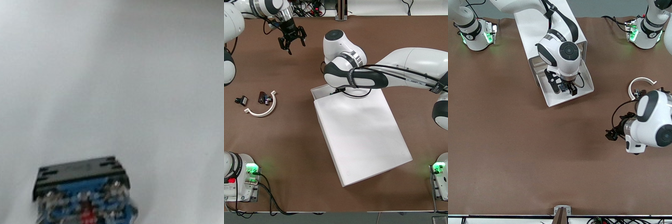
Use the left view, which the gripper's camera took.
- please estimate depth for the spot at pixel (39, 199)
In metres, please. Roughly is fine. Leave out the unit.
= 0.16
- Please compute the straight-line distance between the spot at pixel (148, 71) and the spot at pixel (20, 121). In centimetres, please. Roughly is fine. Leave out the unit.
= 6
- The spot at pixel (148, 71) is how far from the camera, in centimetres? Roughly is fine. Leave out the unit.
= 18
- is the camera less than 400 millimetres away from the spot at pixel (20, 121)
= yes
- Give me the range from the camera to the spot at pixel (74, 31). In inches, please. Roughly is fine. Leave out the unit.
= 7
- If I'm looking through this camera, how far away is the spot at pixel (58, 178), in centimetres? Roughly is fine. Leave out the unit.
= 16
